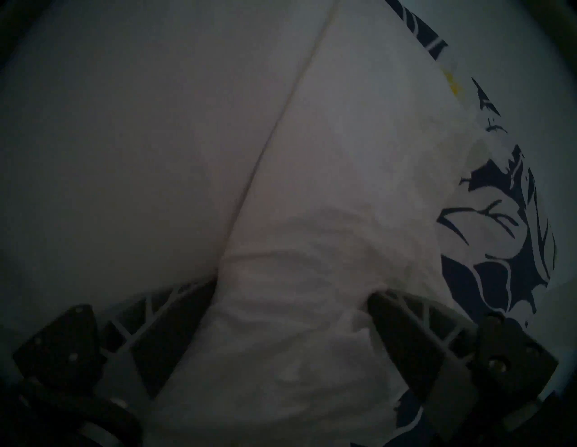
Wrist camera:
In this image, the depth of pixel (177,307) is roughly 7.9 centimeters.
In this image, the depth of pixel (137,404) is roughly 5.5 centimeters.
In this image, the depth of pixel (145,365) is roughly 6.0 centimeters.
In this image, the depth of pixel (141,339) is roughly 5.9 centimeters.
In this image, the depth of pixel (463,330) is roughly 6.0 centimeters.
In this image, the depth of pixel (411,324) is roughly 7.2 centimeters.
